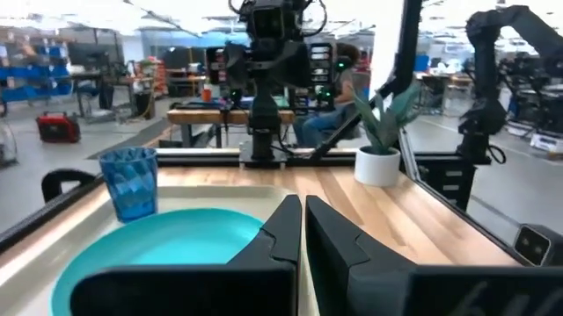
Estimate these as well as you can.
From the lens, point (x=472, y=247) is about 17.0 inches away.
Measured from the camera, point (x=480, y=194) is 102.1 inches away.
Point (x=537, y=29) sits 24.7 inches from the camera.
